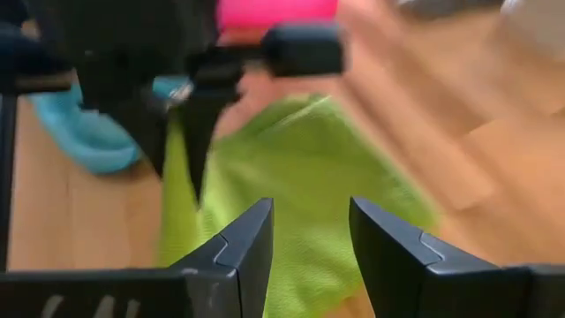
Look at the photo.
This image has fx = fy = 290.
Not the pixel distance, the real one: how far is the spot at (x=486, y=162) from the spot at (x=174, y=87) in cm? It's about 28.8 centimetres.
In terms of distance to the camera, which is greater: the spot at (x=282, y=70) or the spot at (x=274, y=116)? The spot at (x=274, y=116), by depth.
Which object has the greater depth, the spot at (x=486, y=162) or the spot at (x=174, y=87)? The more distant is the spot at (x=174, y=87).
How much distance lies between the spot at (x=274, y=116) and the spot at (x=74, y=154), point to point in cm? They're about 18.3 centimetres apart.
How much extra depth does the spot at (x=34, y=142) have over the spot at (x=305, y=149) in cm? My estimate is 5.9 centimetres.
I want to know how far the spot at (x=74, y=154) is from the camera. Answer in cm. I'd say 25.4 centimetres.
